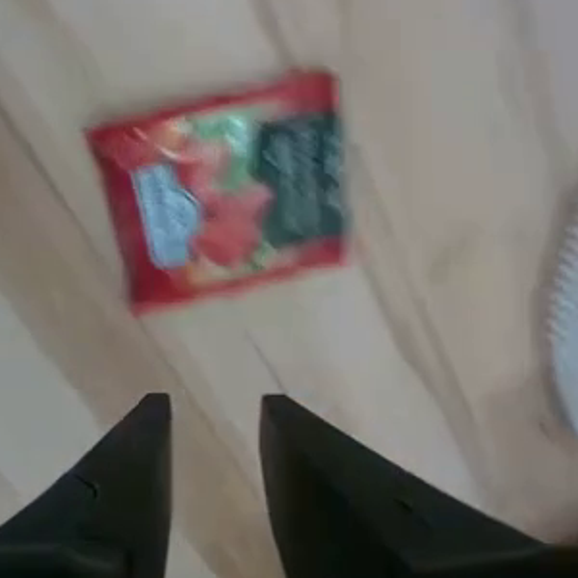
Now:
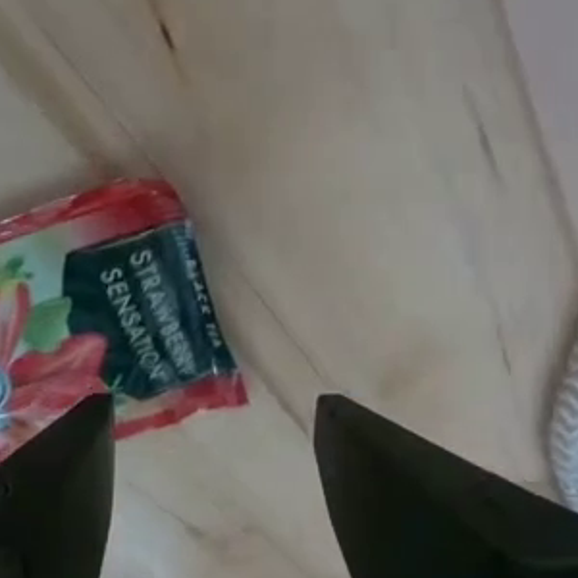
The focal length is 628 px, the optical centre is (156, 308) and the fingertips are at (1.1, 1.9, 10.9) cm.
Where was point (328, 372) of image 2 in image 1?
[400, 245]
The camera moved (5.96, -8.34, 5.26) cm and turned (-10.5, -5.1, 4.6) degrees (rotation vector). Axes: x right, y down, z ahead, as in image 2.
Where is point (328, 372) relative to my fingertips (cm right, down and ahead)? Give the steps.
In image 1: (400, 245)
Lens distortion: small
Without the rotation = (400, 245) rotated by (10.5, 5.1, -4.6) degrees = (467, 96)
Shift in y = 96 - 372 = -276 px
Pixels from centre = 96 - 308 = -212 px
Depth = (focal length · move down - pixels from centre · move ahead) / shift = (628 · (-8.34) - (-212) · 5.26) / (-276) = (-5237.52 - (-1115.12)) / (-276) = -4122.4 / (-276) = 14.9 cm
Right of the camera = (x - centre x) · depth / focal length = (328 - 156) · 14.9 / 628 = 4.1 cm
Down from the camera = (y - centre y) · depth / focal length = (372 - 308) · 14.9 / 628 = 1.5 cm
Offset = (right, down, depth) - fingertips = (4.1, 1.5, 14.9) - (1.1, 1.9, 10.9) = (3.0, -0.4, 4.0) cm
Between the fingers? no
